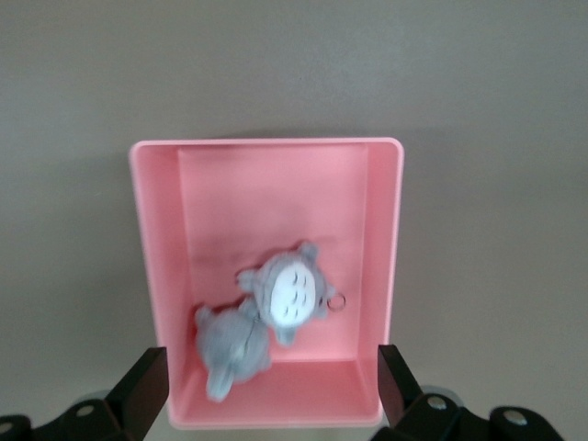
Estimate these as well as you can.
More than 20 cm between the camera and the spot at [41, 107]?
yes

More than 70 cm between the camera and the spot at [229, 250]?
no

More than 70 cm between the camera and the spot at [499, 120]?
no

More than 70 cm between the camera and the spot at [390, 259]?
no

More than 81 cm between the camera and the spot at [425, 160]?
no

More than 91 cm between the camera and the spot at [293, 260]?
no

